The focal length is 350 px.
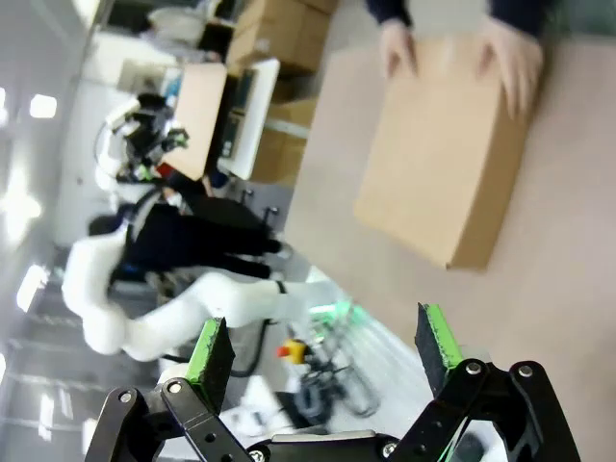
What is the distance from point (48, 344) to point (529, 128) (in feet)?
14.117

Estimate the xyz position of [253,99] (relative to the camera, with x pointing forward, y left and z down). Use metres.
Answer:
(1.595, 0.267, -0.674)

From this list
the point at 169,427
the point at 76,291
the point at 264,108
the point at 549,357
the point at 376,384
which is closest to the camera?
the point at 169,427

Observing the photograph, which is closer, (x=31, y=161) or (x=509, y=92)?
(x=509, y=92)

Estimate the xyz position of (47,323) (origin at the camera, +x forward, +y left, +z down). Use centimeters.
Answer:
(322.5, 308.4, 101.2)

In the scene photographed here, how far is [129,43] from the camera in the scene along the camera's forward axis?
4449 millimetres

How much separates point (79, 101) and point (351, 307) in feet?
18.091

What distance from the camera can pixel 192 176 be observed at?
5.321 feet

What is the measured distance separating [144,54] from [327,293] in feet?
17.889

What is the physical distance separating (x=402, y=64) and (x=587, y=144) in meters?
0.339

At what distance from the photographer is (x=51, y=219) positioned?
437.1cm

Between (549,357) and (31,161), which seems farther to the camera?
(31,161)

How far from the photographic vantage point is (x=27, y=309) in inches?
127.24

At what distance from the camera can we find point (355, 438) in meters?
0.080

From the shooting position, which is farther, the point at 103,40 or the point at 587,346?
the point at 103,40

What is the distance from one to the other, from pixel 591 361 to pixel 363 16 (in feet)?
8.291

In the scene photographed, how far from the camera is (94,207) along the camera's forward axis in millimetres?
4969

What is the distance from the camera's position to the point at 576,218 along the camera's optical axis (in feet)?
1.272

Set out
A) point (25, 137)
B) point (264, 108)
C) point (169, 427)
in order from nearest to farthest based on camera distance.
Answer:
point (169, 427) → point (264, 108) → point (25, 137)

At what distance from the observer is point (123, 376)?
3.118m

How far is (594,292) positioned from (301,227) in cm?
77.1

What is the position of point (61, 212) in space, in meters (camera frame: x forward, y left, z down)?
(4.690, 4.036, -0.425)

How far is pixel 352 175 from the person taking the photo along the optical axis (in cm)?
83.0
